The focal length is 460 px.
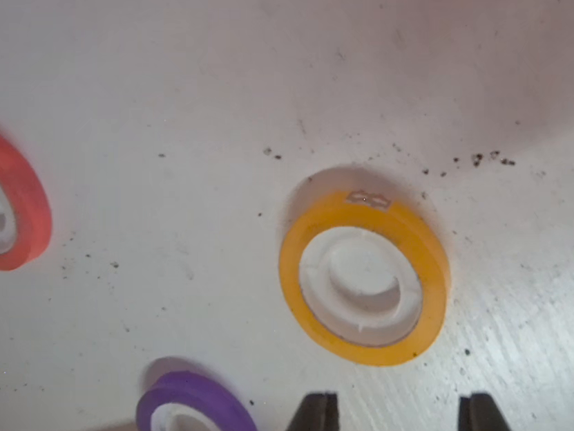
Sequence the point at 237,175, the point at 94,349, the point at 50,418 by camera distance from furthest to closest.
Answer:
the point at 50,418
the point at 94,349
the point at 237,175

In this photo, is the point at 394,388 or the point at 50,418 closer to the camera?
the point at 394,388

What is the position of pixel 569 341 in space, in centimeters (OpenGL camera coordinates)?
(8.2, -3.5, -12.5)

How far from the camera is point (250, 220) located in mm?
167

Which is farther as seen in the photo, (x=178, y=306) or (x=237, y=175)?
(x=178, y=306)

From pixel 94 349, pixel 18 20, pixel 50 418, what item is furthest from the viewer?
pixel 50 418

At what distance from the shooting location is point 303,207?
6.06 inches

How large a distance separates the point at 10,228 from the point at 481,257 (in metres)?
0.185

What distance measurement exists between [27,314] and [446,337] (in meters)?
0.193

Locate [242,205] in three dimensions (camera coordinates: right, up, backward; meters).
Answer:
(-0.013, 0.004, -0.166)

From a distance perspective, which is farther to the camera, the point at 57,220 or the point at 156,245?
the point at 57,220

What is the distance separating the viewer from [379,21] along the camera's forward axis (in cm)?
11.7

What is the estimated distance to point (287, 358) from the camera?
0.184 metres

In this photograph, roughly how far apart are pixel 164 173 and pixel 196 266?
0.112ft

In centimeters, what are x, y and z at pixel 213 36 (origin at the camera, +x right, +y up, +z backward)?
(-2.1, 5.0, -14.5)

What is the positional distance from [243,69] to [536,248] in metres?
0.099

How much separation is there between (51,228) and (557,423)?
0.659 ft

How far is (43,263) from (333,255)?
13.7 centimetres

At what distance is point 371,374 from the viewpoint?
0.168 metres

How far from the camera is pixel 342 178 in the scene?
0.466 ft

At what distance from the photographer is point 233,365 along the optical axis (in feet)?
0.658

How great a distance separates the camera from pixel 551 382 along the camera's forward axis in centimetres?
13.3

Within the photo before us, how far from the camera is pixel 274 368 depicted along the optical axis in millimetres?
190
